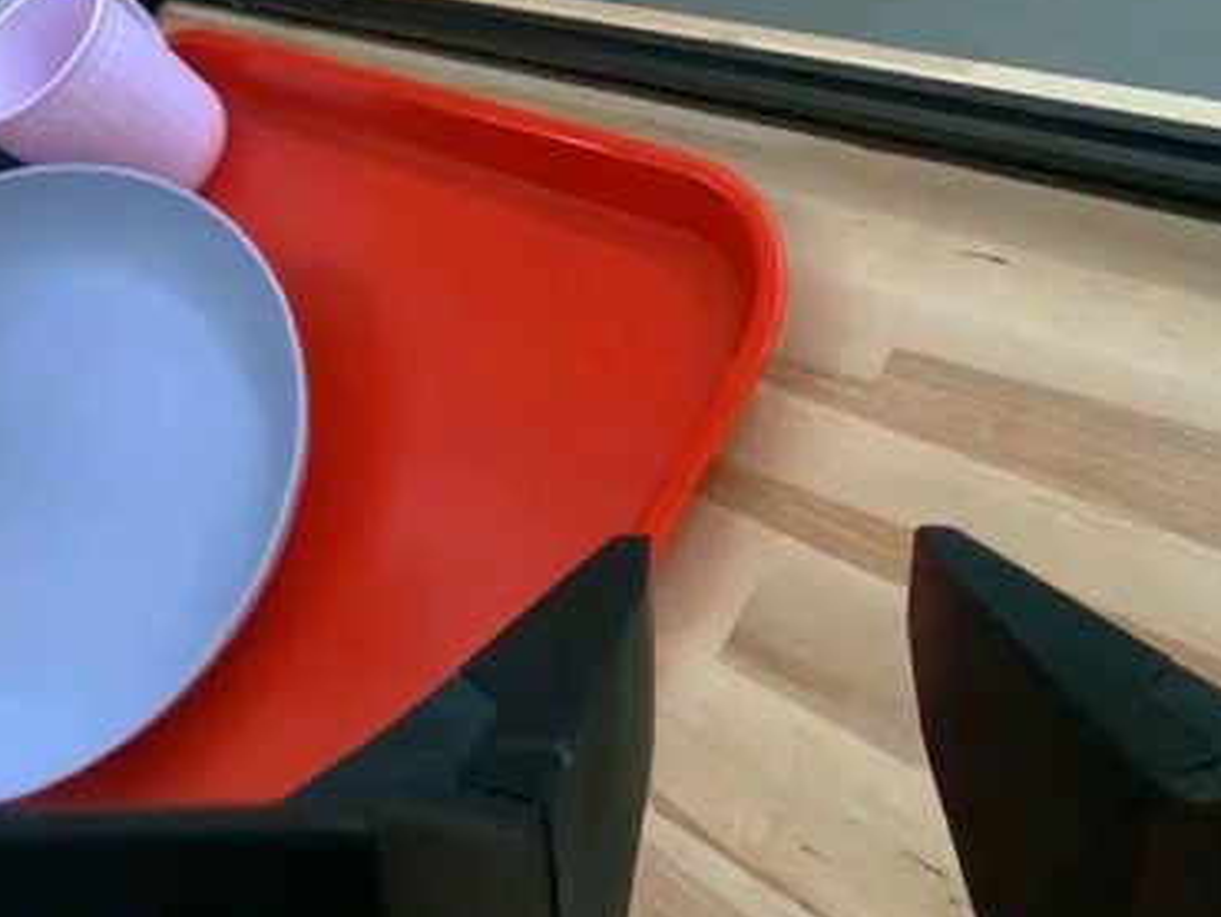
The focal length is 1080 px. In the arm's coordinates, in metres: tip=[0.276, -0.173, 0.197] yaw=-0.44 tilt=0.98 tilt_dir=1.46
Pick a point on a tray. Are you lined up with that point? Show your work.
Tray: at (527, 259)
Where the gripper would land if lowered vertically: (1066, 849)
Gap right in the image: about -0.166 m
Gap up in the image: about 0.228 m
Image right, in the arm's axes = (cos(yaw), sin(yaw)) = (cos(-0.44), sin(-0.44)) = (0.905, -0.426)
Image up, in the arm's axes = (-sin(yaw), cos(yaw)) = (0.426, 0.905)
Move = gap right * image right + gap up * image up = -0.166 * (0.905, -0.426) + 0.228 * (0.426, 0.905) = (-0.053, 0.277) m
Target = tip + move = (0.276, -0.173) + (-0.053, 0.277) = (0.223, 0.104) m
Distance to move = sqrt((-0.053)^2 + 0.277^2) = 0.282 m
Lined up (within 0.02 m)? 0.282 >= 0.02, so no
